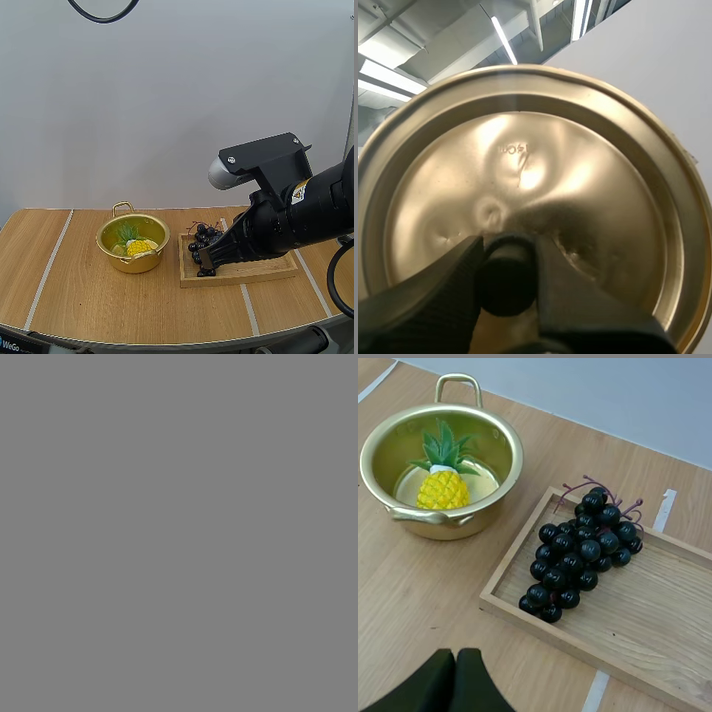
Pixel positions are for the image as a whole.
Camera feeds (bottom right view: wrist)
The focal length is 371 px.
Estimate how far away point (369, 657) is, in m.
0.342
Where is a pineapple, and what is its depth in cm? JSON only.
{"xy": [443, 487], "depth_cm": 37.2}
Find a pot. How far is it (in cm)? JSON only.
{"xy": [368, 461], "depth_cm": 37.3}
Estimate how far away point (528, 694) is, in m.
0.328
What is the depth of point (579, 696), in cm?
32.8
